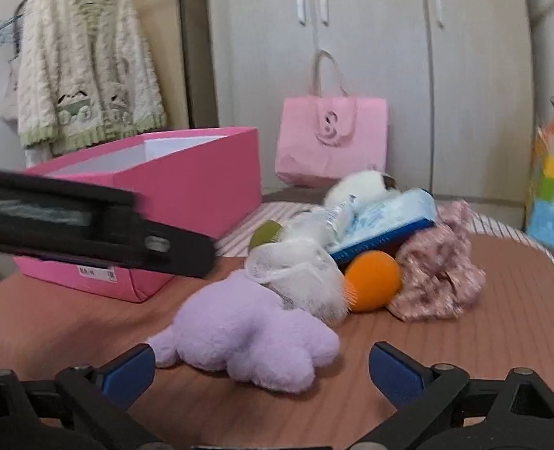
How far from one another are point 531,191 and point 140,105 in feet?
4.154

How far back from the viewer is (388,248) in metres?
0.286

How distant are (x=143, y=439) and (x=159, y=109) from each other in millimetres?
1337

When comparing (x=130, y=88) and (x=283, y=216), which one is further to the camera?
(x=130, y=88)

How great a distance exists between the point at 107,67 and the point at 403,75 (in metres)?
0.982

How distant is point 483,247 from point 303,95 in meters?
0.866

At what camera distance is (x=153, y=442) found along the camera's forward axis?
5.6cm

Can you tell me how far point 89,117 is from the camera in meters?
1.045

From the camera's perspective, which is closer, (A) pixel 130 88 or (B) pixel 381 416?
(B) pixel 381 416

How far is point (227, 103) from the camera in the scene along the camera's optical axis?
1.178 metres

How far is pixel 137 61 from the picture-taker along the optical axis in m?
1.169

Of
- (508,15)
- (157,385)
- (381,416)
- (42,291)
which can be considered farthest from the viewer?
(508,15)

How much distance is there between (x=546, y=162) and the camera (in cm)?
59.1

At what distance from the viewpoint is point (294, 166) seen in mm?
1033

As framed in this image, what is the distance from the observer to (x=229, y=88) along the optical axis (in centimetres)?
115.7

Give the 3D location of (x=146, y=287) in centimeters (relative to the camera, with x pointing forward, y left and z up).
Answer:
(28.4, 10.8, -5.0)

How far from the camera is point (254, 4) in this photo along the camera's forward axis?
1.034 m

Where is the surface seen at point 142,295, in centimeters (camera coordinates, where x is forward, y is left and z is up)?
(27.9, 11.1, -5.7)

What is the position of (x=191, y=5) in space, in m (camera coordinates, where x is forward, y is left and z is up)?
(1.234, 0.328, 0.894)

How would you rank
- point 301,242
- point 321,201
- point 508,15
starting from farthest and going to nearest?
point 508,15, point 321,201, point 301,242

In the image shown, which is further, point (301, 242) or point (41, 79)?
point (41, 79)

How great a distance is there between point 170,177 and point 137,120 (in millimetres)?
1067

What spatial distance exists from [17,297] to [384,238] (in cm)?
34.8
